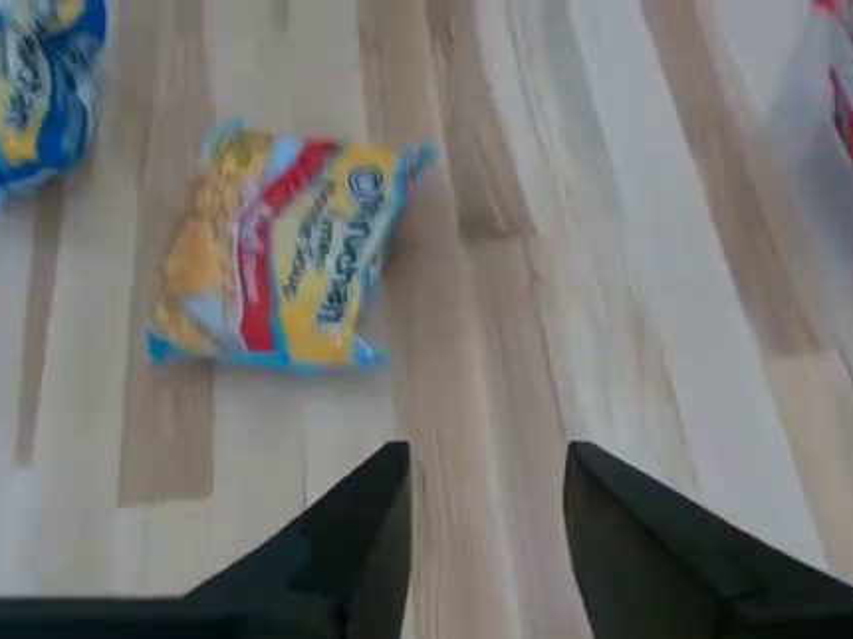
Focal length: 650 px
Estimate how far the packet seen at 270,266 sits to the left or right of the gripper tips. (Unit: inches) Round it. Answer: 3 left
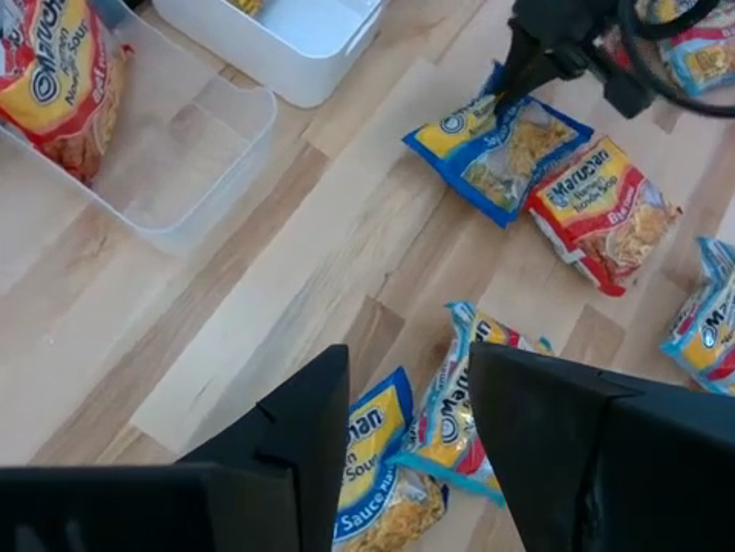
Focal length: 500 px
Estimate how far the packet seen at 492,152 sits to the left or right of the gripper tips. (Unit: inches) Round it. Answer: 4 right
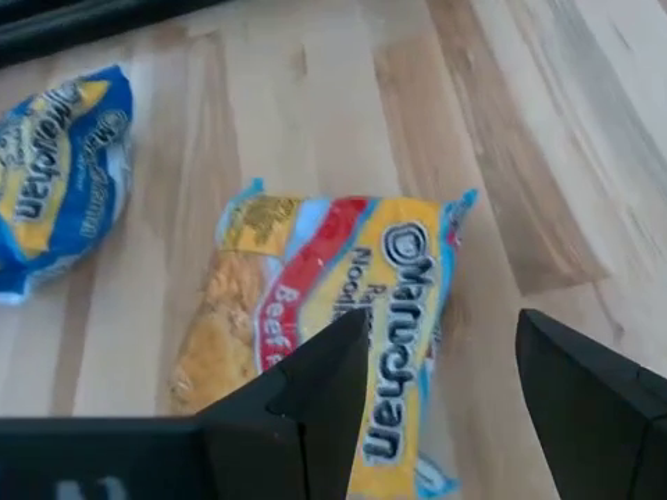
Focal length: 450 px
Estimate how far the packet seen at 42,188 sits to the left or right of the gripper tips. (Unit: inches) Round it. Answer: 8 left
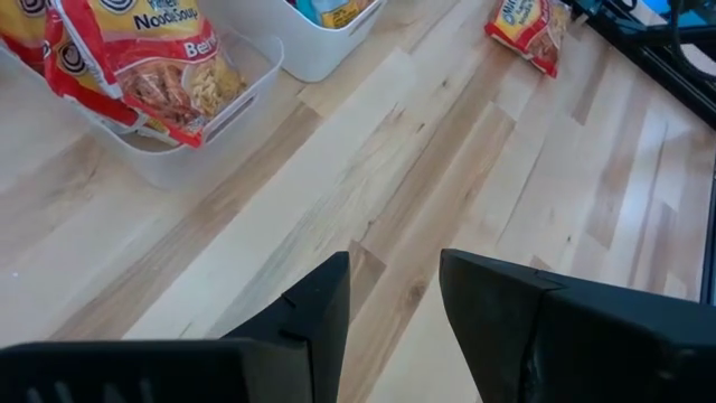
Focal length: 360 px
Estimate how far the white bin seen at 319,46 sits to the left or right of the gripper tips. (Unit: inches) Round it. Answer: 2 left
